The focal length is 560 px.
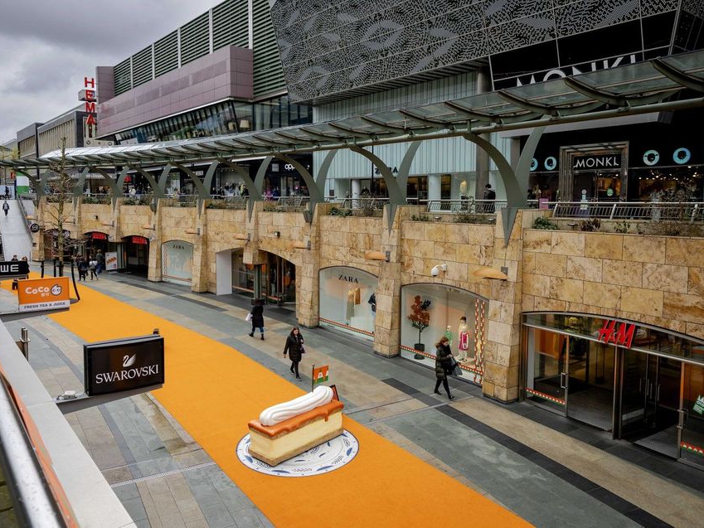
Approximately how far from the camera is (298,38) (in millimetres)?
33571

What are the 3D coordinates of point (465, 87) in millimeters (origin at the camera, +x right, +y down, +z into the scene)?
(5931, -9244, 29489)

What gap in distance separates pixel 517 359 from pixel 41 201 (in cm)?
4461

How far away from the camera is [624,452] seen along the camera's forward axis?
41.3 ft

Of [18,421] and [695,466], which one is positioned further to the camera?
[695,466]

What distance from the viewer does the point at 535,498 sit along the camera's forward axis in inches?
404

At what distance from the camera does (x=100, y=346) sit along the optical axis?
25.2 feet

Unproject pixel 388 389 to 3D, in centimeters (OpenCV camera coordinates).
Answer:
(104, 359, 1607)

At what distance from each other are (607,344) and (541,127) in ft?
18.6

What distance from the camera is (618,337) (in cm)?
1316

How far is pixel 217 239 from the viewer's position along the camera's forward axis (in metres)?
31.0

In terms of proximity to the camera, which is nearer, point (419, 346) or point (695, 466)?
point (695, 466)

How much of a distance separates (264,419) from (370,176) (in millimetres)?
26353

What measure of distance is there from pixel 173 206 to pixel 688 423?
96.7ft

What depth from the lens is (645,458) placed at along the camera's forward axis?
12320mm

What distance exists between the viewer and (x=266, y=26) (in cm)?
4434

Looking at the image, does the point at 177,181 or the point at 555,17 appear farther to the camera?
the point at 177,181

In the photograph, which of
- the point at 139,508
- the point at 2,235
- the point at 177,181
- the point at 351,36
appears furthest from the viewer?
the point at 177,181

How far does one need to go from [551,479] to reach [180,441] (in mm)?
7671

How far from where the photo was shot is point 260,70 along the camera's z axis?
45.9 m

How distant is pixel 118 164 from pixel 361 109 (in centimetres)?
1574

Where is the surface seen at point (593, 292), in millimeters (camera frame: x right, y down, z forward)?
(5791, 678, 13639)

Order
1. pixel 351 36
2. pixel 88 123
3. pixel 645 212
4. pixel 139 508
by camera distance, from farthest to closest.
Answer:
pixel 88 123, pixel 351 36, pixel 645 212, pixel 139 508
